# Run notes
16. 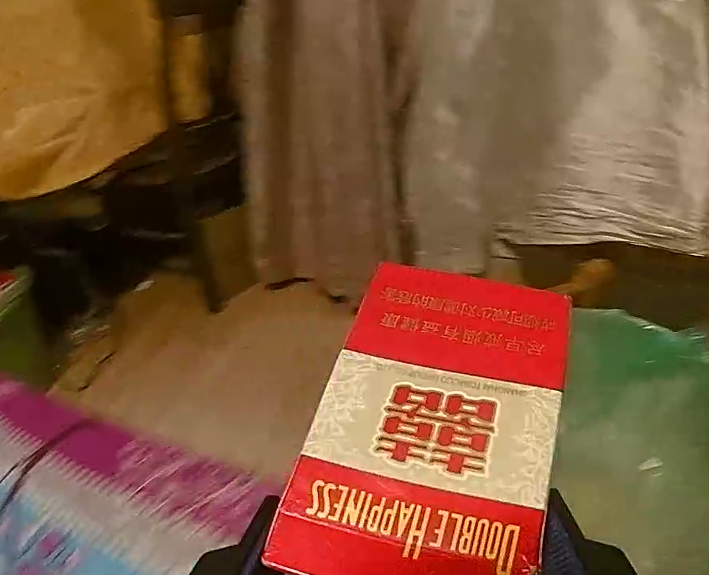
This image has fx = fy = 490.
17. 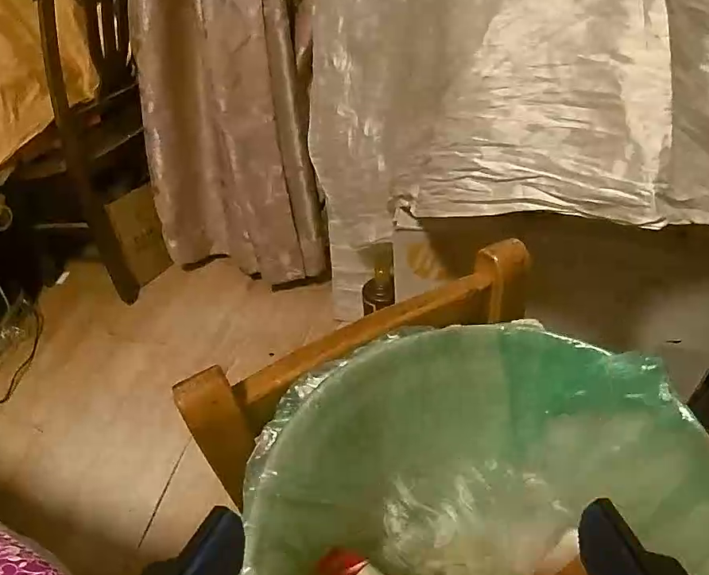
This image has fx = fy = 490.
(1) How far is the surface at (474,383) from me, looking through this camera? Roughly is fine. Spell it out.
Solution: twenty-eight centimetres
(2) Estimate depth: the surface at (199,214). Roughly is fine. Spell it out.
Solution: one hundred twenty-two centimetres
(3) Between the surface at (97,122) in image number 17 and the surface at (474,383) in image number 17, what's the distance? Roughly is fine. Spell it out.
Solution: one hundred nineteen centimetres
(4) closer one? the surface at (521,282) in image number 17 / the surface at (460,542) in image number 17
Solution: the surface at (460,542) in image number 17
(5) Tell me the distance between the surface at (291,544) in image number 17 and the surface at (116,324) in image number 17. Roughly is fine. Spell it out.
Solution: one hundred fourteen centimetres
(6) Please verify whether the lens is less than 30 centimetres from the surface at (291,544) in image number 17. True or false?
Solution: true
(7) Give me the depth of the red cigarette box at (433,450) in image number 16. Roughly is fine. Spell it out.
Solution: nine centimetres
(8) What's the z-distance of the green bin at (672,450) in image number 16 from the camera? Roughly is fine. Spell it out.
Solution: thirty-three centimetres
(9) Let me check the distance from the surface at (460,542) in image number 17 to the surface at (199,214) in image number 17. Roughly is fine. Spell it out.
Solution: one hundred eleven centimetres
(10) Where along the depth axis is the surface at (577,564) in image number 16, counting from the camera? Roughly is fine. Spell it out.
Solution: seven centimetres
